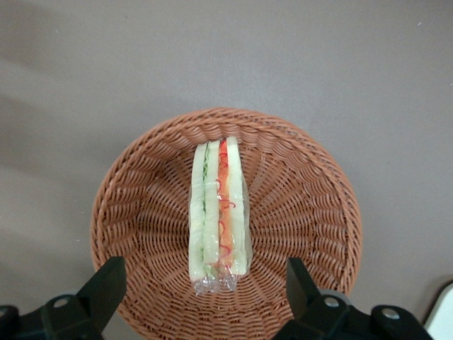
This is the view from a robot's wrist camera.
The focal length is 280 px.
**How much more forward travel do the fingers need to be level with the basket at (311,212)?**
16.8 centimeters

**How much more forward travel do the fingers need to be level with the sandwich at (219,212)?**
8.2 centimeters

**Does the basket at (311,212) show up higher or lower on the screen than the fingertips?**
Higher

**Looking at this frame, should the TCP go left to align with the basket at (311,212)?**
Nope

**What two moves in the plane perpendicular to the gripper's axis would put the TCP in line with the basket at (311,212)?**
11.4 centimeters right; 2.3 centimeters down

